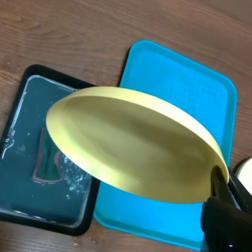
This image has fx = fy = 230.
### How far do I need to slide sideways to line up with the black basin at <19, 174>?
Left 128 millimeters.

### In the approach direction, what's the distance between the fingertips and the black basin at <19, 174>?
248 millimeters.

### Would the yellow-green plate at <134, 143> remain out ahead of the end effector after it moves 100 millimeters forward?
Yes.

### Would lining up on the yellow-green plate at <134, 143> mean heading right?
Yes.

